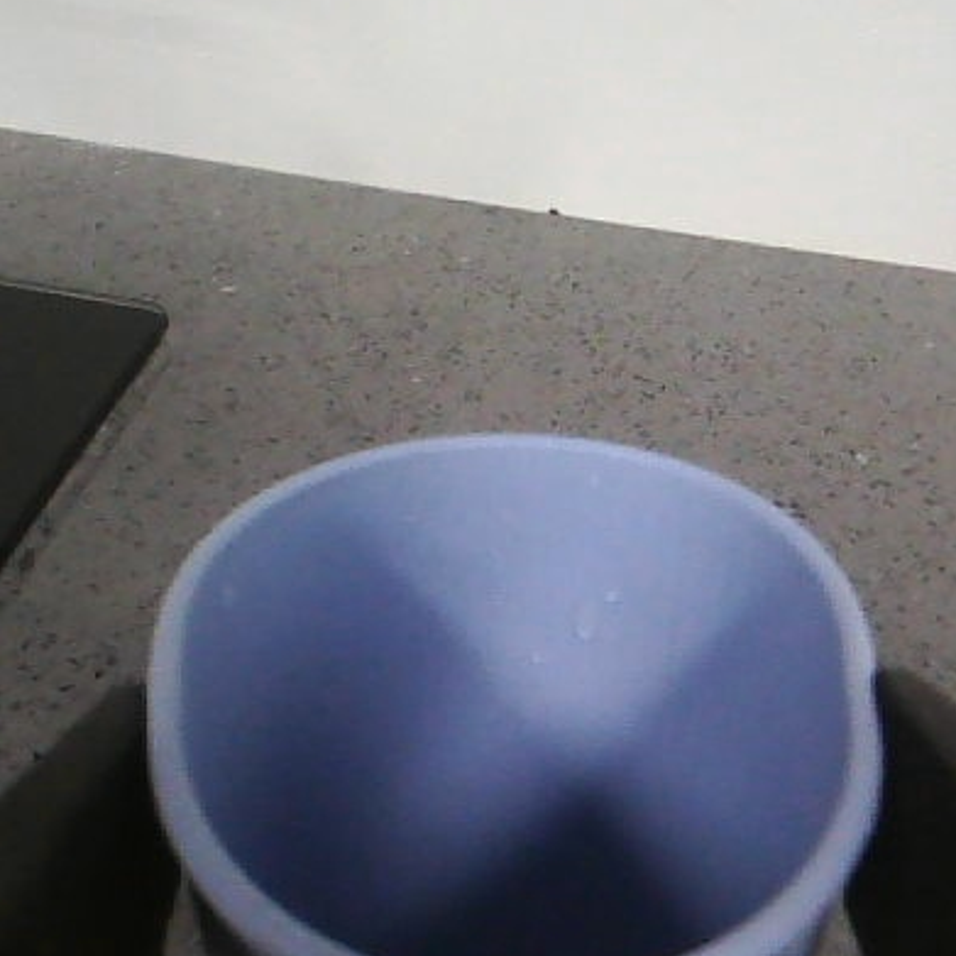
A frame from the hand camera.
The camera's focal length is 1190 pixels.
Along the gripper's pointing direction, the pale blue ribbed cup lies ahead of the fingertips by 0.04 m.
